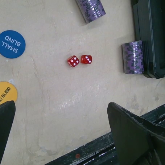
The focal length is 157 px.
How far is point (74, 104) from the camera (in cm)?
32.8
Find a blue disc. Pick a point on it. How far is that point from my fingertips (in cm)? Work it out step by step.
Where the fingertips would meet: at (61, 104), depth ≈ 14.8 cm
Blue disc: at (10, 44), depth ≈ 27.2 cm
Forward = object depth - fingertip depth = 27.2 - 14.8 = 12.4 cm
Right of the fingertips ≈ -9.4 cm
Down from the fingertips ≈ -8.4 cm
Total distance = sqrt(forward^2 + right^2 + down^2) = sqrt(12.4^2 + (-9.4)^2 + (-8.4)^2) = 17.7 cm
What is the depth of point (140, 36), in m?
0.34
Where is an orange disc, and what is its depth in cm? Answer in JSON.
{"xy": [2, 93], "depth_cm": 27.6}
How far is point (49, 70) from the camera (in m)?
0.30
